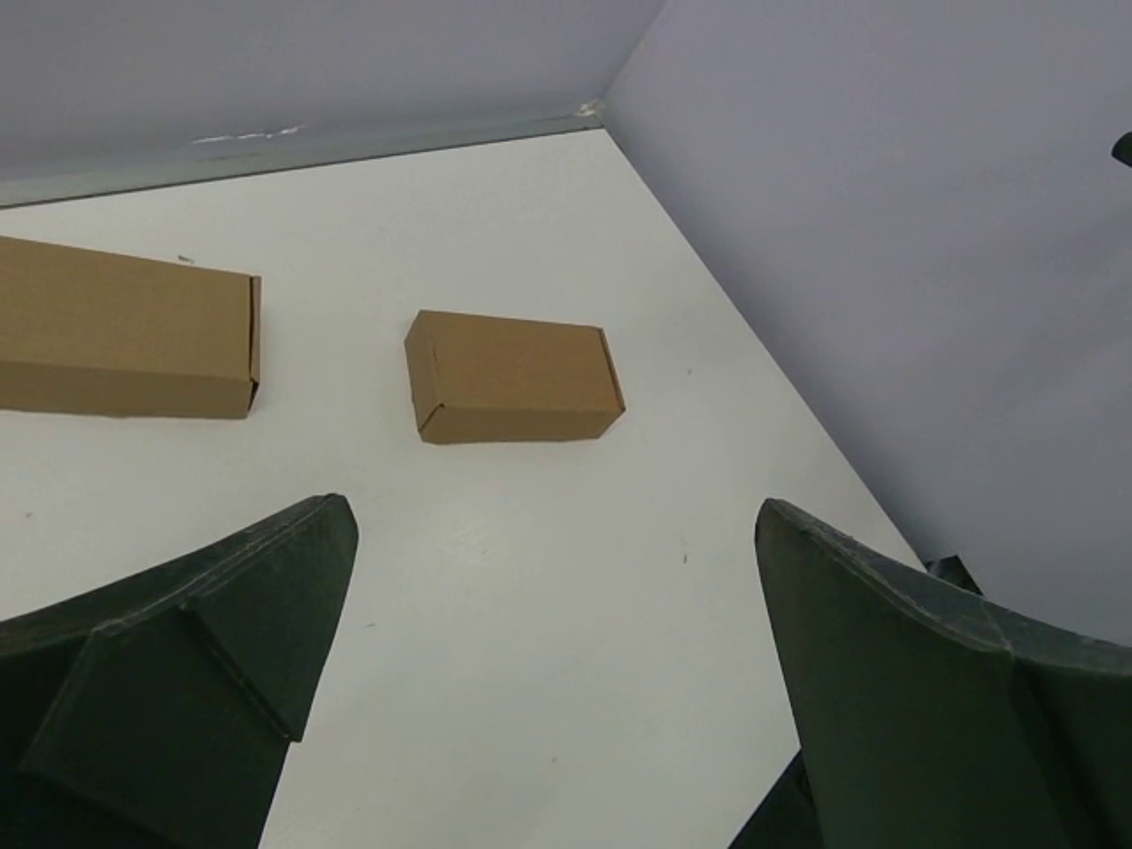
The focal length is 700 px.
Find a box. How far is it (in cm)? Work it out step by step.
Position in the image: (108, 335)
Edge pixels: (123, 414), (132, 258)
Span in the image = √((132 - 123)² + (414 - 258)²) = 156 px
Physical span ≈ 10.7 cm
Distance = focal length · physical span / span in the image = 700 · 10.7 / 156 = 48.0 cm
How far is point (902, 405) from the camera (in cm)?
82.0
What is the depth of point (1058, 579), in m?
0.76
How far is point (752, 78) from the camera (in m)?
0.81
